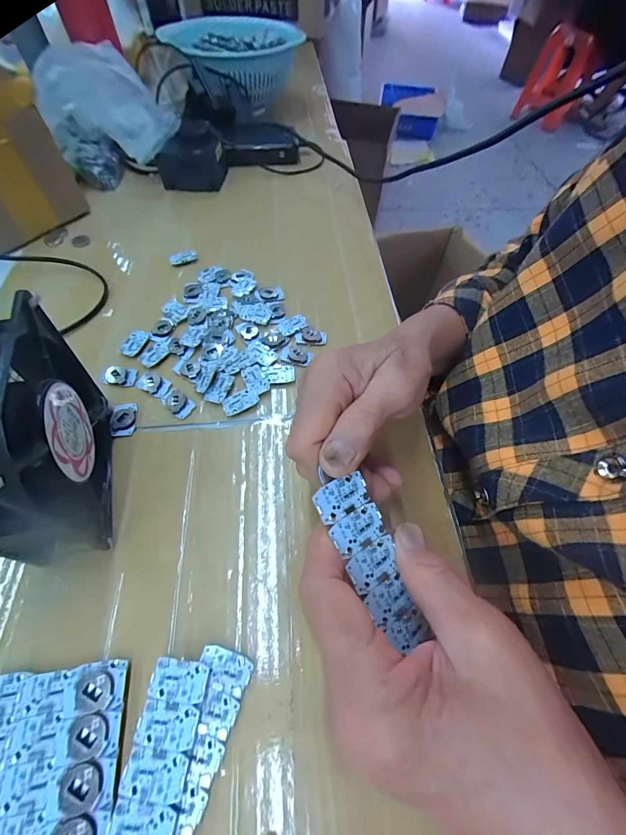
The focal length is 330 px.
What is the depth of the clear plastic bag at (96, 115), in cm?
41.8
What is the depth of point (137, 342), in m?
0.30
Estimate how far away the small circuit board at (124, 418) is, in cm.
27.0
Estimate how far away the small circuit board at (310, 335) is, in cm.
31.8
